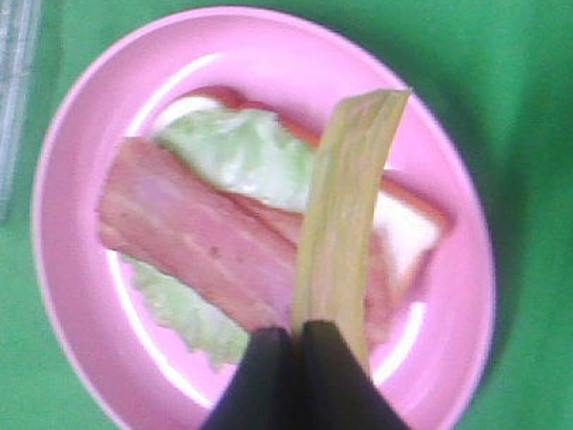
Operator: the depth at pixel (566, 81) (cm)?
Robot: 27.1
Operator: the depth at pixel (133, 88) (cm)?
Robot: 32.0
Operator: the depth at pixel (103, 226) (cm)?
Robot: 31.6
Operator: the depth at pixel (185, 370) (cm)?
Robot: 34.3
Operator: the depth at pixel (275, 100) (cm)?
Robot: 30.5
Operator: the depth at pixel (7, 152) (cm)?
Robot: 37.0
